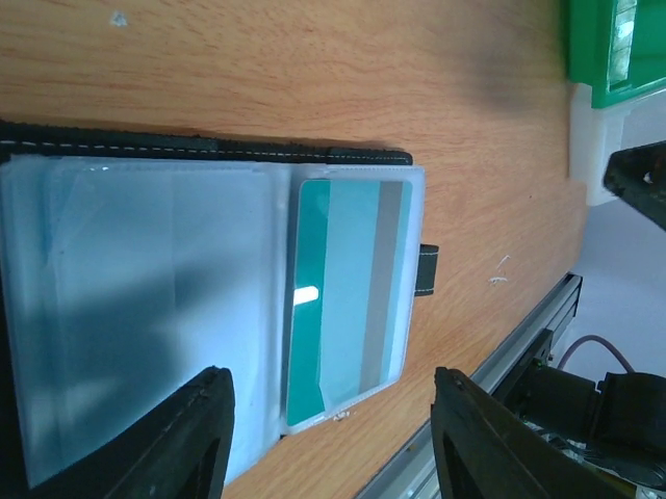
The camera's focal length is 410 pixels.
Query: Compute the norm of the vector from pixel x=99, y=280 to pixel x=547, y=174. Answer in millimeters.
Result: My estimate is 388 millimeters.
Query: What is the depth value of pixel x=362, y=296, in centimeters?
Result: The camera is 15.2 centimeters from pixel x=362, y=296.
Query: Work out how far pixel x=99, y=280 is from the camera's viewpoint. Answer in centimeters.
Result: Somewhere near 8.1 centimeters.
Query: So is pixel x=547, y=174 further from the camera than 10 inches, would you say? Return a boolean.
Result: True
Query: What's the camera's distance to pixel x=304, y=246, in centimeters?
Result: About 12.6 centimeters from the camera.
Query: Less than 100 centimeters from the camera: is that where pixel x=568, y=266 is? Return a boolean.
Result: True
